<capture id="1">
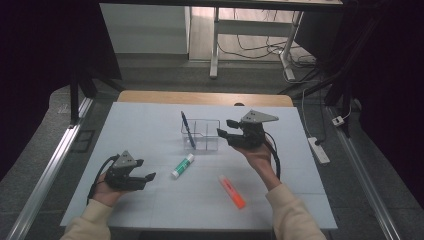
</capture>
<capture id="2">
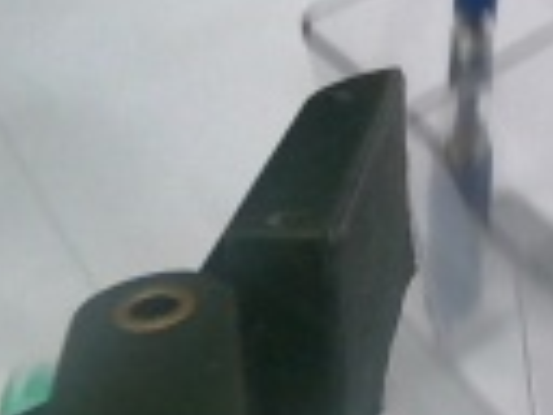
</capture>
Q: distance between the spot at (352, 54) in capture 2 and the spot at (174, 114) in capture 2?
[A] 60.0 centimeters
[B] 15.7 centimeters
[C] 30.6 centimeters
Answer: [B]
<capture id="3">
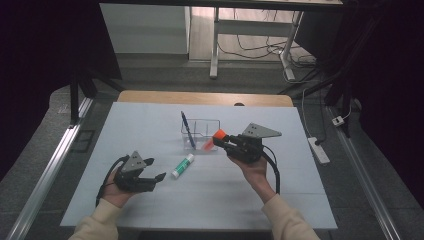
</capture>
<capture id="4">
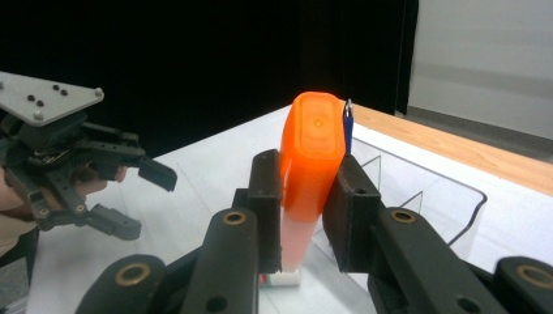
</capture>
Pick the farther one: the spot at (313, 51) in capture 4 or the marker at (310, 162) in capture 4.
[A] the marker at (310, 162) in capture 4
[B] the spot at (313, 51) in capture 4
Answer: [B]
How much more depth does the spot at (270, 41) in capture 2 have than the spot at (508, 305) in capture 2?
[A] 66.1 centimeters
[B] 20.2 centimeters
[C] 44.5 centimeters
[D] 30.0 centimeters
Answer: [B]
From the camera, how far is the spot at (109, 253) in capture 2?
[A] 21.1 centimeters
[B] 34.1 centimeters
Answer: [B]
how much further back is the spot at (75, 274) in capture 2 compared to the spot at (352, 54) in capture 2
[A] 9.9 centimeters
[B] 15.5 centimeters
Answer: [A]
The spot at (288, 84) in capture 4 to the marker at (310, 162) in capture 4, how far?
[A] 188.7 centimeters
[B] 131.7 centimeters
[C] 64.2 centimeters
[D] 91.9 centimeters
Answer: [B]
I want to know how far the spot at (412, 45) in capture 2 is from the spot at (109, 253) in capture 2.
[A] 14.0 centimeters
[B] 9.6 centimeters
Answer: [A]
